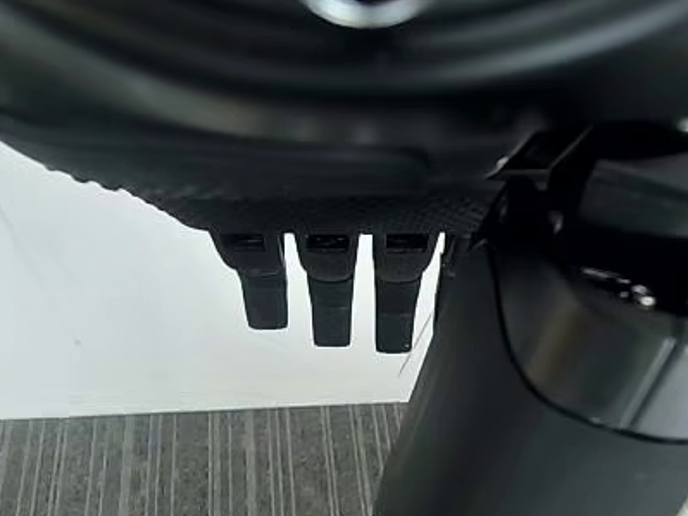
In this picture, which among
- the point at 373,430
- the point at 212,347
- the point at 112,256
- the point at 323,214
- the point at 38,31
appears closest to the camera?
the point at 38,31

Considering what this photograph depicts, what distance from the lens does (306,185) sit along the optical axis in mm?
63

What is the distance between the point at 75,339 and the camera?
1.797 ft

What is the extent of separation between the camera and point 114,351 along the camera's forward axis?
0.574 meters

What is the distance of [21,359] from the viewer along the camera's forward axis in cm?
57.5

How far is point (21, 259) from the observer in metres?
0.448

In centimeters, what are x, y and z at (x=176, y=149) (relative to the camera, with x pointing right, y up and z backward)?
(-1.7, 1.1, -5.6)

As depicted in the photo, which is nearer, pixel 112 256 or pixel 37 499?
pixel 112 256

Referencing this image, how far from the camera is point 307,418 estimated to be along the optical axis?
0.718m

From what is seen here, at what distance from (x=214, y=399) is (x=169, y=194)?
688mm

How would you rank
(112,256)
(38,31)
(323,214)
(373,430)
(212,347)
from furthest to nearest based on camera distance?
(373,430) → (212,347) → (112,256) → (323,214) → (38,31)

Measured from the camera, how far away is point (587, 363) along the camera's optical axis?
46 millimetres

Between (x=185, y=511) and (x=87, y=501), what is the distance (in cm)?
11.8

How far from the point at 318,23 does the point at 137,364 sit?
62.3 cm

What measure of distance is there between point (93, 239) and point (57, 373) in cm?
26.2

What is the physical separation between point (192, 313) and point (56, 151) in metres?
0.487

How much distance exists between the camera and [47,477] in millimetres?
638

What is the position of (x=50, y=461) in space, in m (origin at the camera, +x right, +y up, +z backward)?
(-0.368, -0.256, -0.648)

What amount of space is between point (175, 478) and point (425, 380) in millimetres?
688

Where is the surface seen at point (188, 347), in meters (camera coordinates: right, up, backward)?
(-0.173, -0.101, -0.584)

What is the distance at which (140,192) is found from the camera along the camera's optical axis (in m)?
0.068
